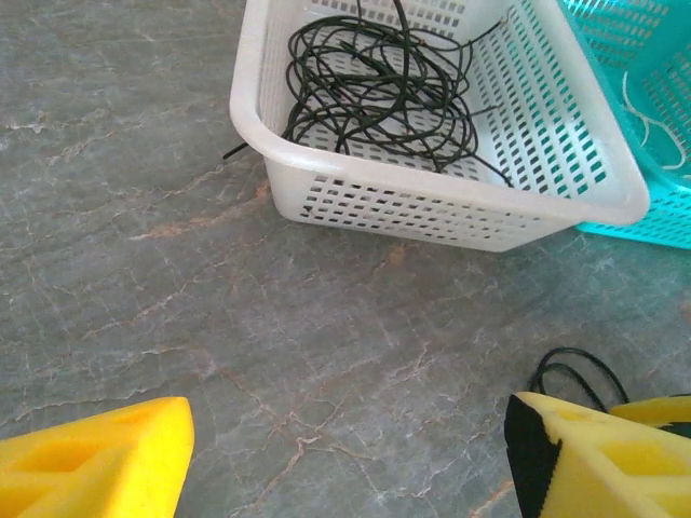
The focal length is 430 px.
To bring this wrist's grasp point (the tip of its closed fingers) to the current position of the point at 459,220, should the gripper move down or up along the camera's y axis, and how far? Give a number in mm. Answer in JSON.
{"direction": "up", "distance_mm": 61}

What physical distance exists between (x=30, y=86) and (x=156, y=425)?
0.35 meters

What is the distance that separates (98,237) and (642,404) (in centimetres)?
35.7

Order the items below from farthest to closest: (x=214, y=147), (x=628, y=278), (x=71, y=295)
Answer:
(x=628, y=278) > (x=214, y=147) > (x=71, y=295)

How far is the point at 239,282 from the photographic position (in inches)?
11.02

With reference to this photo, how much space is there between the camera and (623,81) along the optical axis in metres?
0.55

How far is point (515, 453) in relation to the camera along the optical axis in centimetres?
8.9

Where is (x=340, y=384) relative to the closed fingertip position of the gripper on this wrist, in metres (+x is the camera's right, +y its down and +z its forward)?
(-0.001, 0.043, 0.169)

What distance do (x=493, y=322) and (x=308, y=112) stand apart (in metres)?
0.23

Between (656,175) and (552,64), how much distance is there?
0.444ft

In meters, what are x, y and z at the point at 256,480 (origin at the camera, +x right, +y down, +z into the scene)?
(-0.045, 0.118, 0.225)

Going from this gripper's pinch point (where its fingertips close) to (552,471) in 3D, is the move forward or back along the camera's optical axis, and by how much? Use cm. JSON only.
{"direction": "back", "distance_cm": 2.1}

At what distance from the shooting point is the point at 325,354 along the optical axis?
0.887 ft

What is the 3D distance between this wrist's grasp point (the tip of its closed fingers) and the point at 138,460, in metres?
0.04

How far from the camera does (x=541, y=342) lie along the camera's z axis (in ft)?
1.05

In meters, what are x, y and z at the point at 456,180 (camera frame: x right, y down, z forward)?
(0.062, -0.043, 0.228)

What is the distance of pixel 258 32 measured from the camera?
10.19 inches

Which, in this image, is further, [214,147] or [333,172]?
[214,147]

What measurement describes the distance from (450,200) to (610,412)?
19.2 centimetres

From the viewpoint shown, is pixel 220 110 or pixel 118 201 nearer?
pixel 118 201

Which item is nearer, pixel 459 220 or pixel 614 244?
pixel 459 220

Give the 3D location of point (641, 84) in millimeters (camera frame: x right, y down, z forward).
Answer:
(398, -232, 555)

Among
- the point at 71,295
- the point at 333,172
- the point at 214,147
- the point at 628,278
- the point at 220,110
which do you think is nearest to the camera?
the point at 333,172

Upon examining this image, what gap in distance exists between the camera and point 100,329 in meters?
0.24

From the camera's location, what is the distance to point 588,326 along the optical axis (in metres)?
0.34

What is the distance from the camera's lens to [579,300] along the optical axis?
35.2 cm

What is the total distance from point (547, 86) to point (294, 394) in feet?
1.05
